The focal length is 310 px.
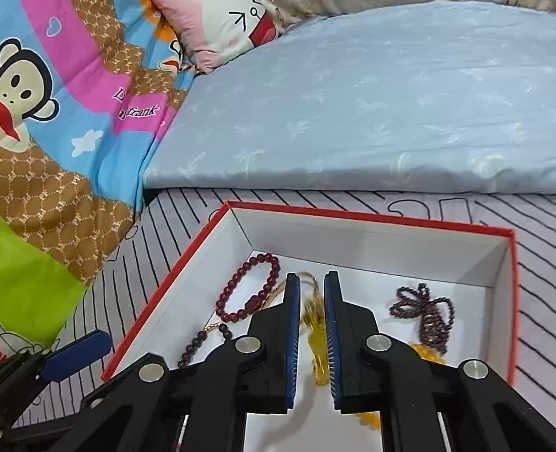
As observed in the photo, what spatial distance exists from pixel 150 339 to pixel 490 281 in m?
0.26

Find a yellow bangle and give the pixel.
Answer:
(318, 342)

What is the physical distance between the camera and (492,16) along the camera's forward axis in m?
0.55

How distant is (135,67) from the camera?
58.5 cm

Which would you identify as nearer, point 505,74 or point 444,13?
point 505,74

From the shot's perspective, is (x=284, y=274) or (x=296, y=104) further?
(x=296, y=104)

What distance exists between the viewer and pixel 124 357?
189 millimetres

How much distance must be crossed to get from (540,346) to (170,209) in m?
0.43

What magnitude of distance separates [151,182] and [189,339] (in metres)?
0.27

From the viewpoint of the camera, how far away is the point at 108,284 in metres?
0.34

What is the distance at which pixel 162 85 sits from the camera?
592mm

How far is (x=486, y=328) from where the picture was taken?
177 mm

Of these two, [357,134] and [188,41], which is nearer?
[357,134]

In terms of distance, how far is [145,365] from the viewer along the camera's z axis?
0.07 metres

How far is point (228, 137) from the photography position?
1.407ft

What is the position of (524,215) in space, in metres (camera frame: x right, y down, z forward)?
(0.225, -0.006, 0.222)

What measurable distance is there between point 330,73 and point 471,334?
0.48 metres

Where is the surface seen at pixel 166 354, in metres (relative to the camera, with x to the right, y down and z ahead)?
(-0.091, 0.103, 0.225)
